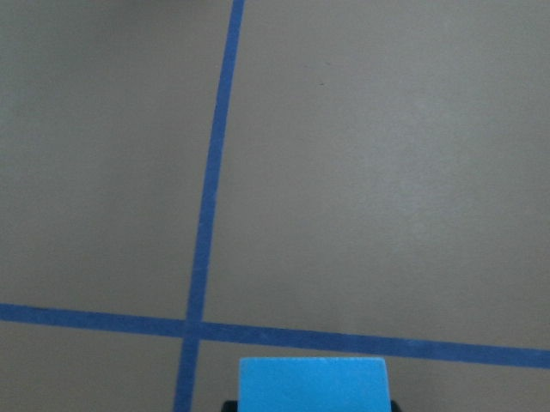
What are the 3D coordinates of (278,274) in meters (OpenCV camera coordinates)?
(0.002, 0.043, 0.242)

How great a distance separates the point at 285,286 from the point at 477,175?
147mm

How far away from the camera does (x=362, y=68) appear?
0.30 metres

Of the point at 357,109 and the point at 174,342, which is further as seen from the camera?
the point at 357,109

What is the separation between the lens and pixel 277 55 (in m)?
0.31

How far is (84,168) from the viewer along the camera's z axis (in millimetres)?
277

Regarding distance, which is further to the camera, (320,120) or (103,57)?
(103,57)

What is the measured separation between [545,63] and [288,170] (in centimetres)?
21.5

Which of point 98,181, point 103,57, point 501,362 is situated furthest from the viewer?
point 103,57

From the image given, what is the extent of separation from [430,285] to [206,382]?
0.14 metres

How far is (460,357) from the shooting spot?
0.22 m

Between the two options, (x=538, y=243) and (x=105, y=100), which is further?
(x=105, y=100)

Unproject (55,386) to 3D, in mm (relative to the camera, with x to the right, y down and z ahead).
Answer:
(-123, 102, 221)

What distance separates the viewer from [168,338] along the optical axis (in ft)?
0.75

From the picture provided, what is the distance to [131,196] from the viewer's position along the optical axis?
0.27 m

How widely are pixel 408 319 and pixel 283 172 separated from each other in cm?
12.1

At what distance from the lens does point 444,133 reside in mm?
277

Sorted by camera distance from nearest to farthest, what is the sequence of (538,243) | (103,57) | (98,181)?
(538,243) → (98,181) → (103,57)

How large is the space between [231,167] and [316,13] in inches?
6.26

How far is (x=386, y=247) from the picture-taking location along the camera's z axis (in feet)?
0.81

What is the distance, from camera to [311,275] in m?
0.24

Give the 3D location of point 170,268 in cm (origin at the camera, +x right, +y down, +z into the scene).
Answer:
(-6.5, 4.0, 24.6)

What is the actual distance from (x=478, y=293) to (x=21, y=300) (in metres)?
0.27
